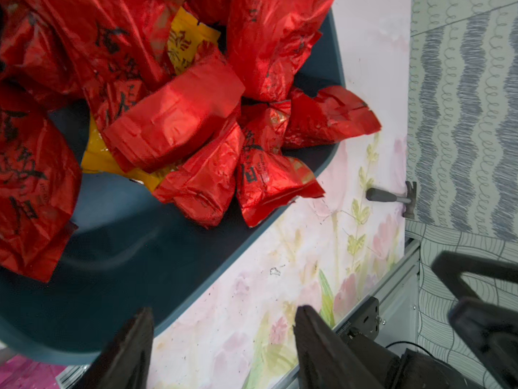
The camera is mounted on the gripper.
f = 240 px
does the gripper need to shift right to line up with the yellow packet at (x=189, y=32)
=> no
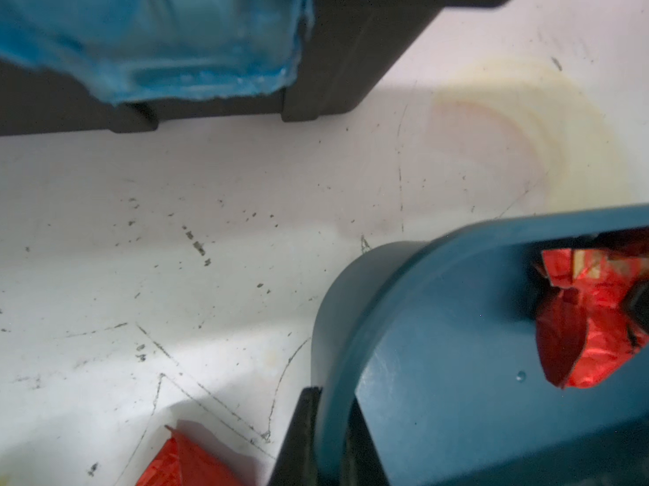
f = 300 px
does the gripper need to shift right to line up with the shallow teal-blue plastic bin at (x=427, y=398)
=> yes
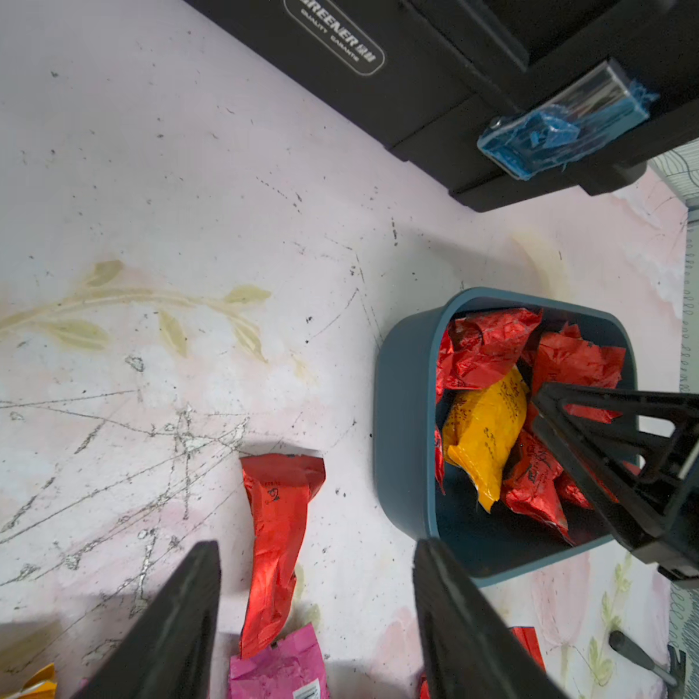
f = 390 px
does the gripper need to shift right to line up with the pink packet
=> no
